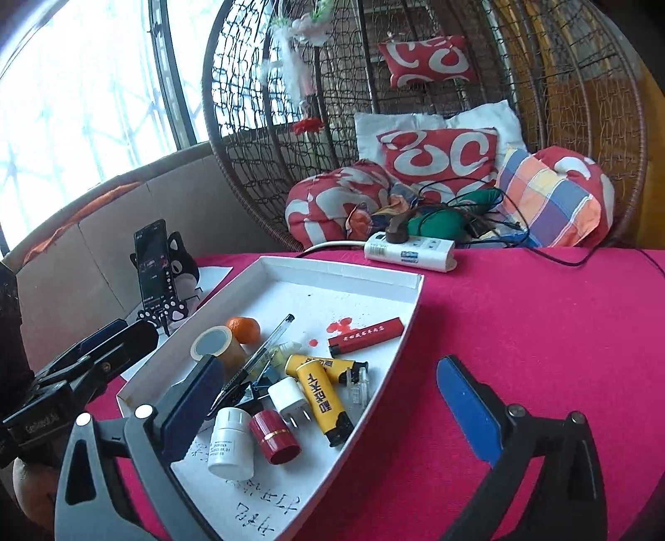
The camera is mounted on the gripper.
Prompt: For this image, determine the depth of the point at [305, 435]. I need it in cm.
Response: approx. 18.8 cm

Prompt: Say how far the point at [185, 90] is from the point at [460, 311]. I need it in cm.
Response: approx. 95.8 cm

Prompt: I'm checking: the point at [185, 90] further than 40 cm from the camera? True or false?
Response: true

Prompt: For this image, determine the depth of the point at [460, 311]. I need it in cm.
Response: approx. 25.9 cm

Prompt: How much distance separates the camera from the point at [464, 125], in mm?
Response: approx. 653 mm

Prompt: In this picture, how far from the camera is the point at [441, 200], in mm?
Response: approx. 645 mm

